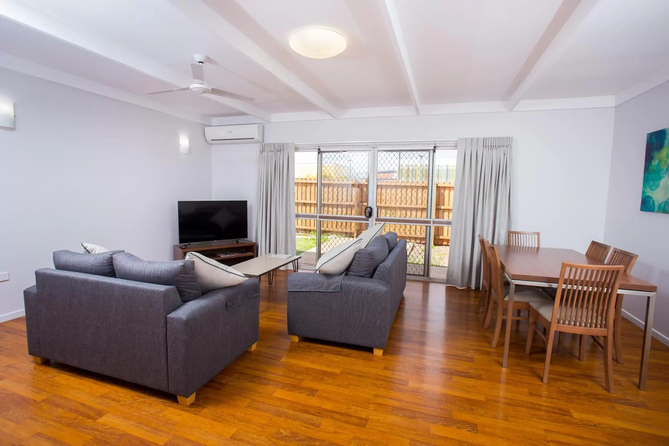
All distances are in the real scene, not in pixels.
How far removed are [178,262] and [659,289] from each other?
4260mm

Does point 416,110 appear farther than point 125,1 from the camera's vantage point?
Yes

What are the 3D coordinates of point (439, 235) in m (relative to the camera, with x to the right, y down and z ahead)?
(1.60, 0.19, 5.05)

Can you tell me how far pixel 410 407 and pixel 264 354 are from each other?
1.23 metres

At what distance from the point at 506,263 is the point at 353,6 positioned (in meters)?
2.34

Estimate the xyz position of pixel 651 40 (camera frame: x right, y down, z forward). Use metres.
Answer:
(2.46, -1.42, 2.59)

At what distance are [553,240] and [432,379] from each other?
311 centimetres

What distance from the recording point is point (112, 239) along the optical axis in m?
4.14

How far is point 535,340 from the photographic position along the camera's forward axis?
3094mm

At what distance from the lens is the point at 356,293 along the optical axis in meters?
2.71

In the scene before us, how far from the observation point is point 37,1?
230 cm

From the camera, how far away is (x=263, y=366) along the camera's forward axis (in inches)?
99.8

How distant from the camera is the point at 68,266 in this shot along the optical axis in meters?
2.35

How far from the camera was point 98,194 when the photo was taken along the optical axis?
3.94 m

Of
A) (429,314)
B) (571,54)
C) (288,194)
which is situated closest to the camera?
(571,54)

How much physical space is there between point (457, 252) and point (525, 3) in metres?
3.20

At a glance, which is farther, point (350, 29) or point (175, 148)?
point (175, 148)

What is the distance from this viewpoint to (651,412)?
2.08 m

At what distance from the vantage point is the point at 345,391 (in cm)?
223

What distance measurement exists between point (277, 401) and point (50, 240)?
10.2 ft

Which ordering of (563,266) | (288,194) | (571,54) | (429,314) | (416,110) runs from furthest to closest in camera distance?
(288,194) → (416,110) → (429,314) → (571,54) → (563,266)

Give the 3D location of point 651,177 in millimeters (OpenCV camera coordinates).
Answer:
(3125, -445, 3287)
